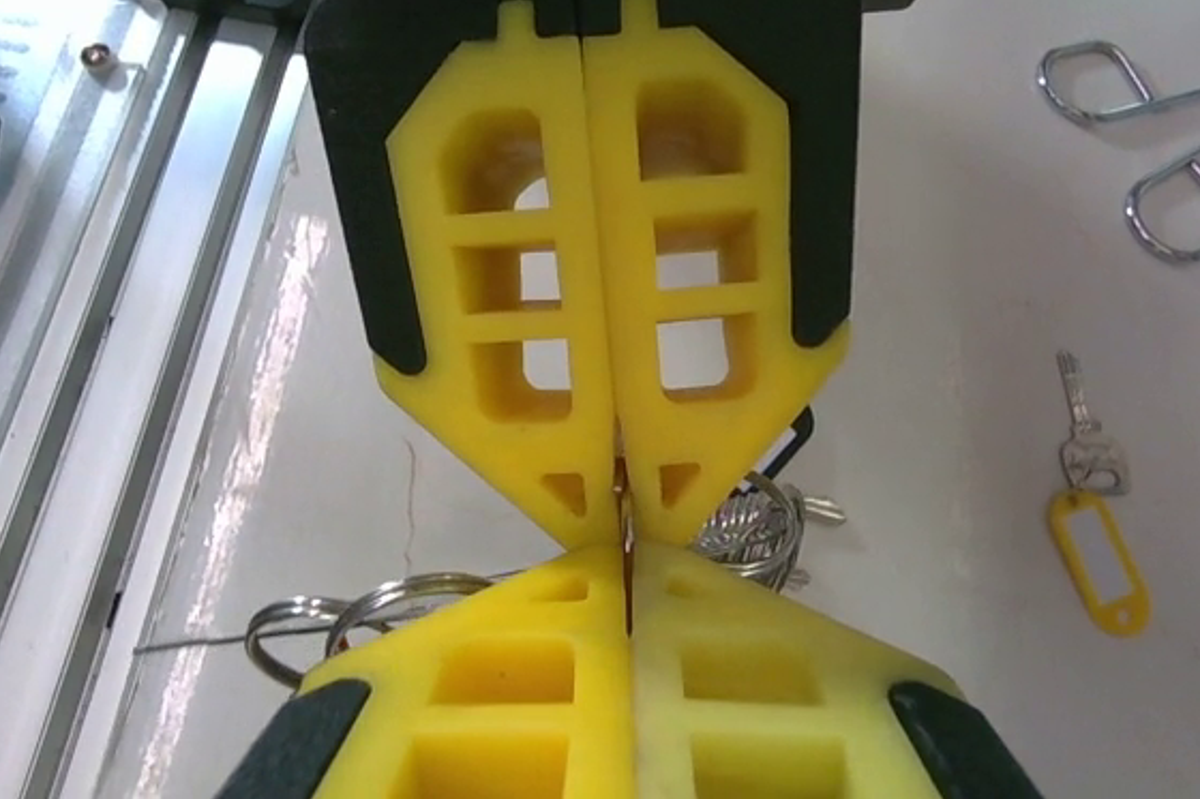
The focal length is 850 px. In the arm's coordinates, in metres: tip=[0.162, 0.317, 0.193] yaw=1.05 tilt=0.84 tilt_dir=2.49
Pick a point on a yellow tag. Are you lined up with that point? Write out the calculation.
Yellow tag: pixel (1096, 555)
Going straight down, the gripper lands at: (542, 598)
Offset right in the picture ≈ 0.187 m
Offset up in the picture ≈ 0.014 m
Picture right, in the arm's axes = (cos(yaw), sin(yaw)) = (cos(1.05), sin(1.05)) = (0.498, 0.867)
Picture up, in the arm's axes = (-sin(yaw), cos(yaw)) = (-0.867, 0.498)
Move = offset right · picture right + offset up · picture up = 0.187 · (0.498, 0.867) + 0.014 · (-0.867, 0.498) = (0.081, 0.169) m
New position = tip + move = (0.162, 0.317) + (0.081, 0.169) = (0.243, 0.486) m
Distance to move = √(0.081² + 0.169²) = 0.187 m
Lined up (within 0.02 m)? 0.187 ≥ 0.02, so no
